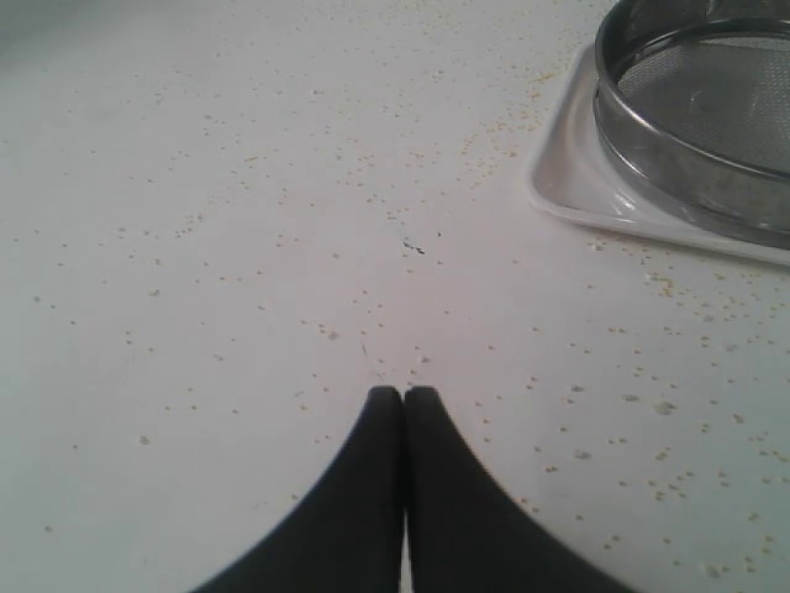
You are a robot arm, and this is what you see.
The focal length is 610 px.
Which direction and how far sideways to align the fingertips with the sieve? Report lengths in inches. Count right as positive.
+6.9
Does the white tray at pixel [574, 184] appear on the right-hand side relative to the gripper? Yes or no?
yes
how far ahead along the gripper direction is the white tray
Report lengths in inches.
9.4
